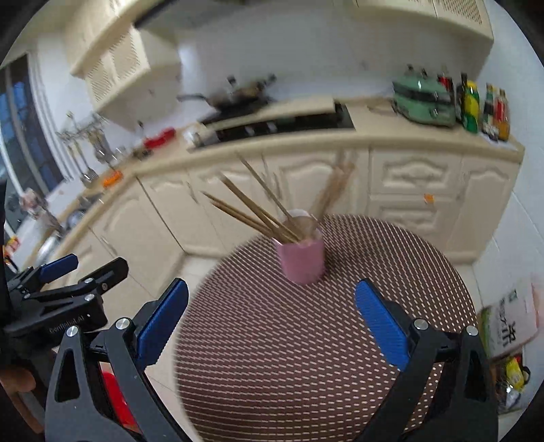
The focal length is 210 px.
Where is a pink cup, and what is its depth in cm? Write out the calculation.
Location: (303, 260)
Edges: (280, 264), (324, 254)
Apparent size = sqrt((324 - 280)^2 + (264 - 254)^2) = 45 px
Actual size ≈ 7.6 cm
Depth = focal length * actual size / apparent size = 210 * 7.6 / 45 = 35.5 cm
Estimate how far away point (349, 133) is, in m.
0.649
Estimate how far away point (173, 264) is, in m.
1.332
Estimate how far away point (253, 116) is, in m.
0.791
